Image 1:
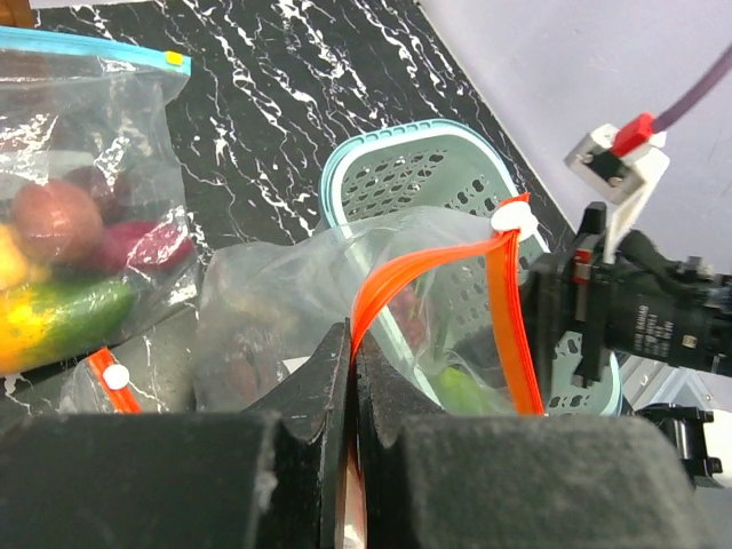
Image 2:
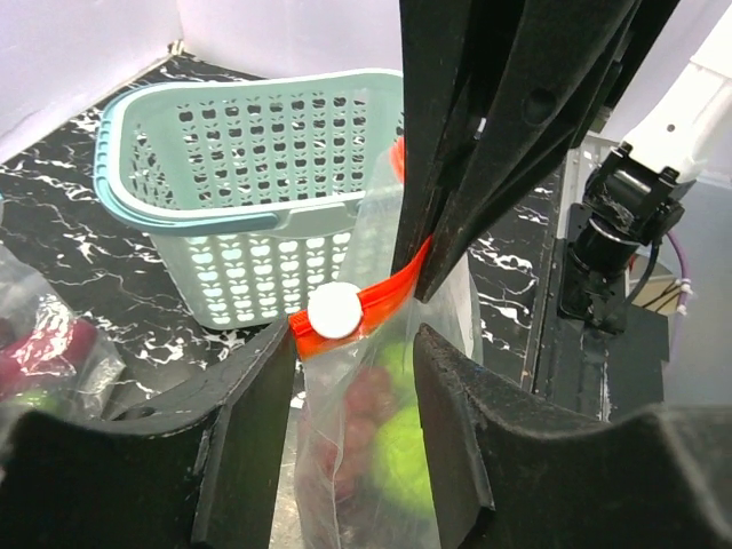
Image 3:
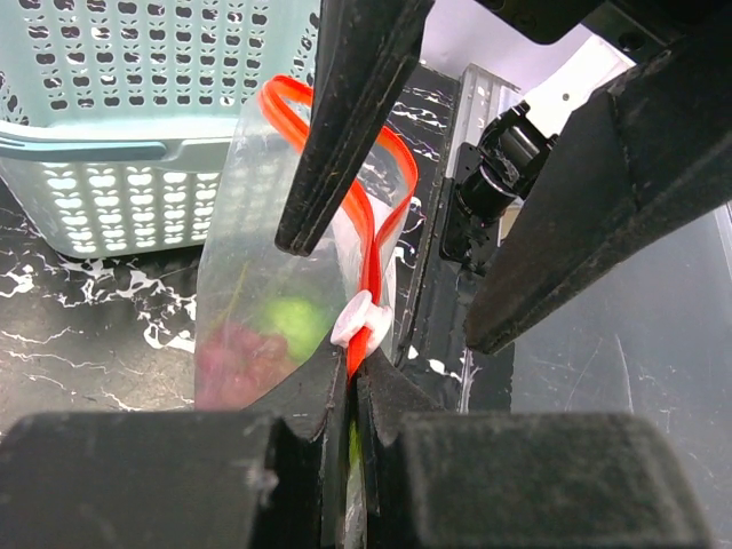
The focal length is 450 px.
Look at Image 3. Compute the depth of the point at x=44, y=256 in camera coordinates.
roughly 36.4 centimeters
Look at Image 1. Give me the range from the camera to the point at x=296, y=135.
roughly 55.0 centimeters
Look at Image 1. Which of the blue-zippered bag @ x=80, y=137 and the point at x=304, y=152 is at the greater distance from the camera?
the point at x=304, y=152
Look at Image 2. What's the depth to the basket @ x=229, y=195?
roughly 50.5 centimeters
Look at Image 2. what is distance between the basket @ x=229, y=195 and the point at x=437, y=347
roughly 43.4 centimeters
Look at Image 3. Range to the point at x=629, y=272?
roughly 62.0 centimeters
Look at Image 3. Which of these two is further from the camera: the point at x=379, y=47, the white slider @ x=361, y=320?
the white slider @ x=361, y=320
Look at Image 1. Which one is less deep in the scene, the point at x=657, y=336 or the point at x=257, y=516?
the point at x=257, y=516
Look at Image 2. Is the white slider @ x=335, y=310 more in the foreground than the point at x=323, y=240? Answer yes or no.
yes
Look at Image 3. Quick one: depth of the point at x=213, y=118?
roughly 47.9 centimeters
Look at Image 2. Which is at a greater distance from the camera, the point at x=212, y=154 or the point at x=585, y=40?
the point at x=212, y=154
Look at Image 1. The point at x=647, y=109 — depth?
roughly 61.4 centimeters
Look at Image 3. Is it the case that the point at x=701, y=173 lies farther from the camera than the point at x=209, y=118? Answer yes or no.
no
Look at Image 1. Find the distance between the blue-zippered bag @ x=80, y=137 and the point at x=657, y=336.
roughly 40.8 centimeters
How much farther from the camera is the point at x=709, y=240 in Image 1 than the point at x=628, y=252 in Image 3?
54.0 centimeters
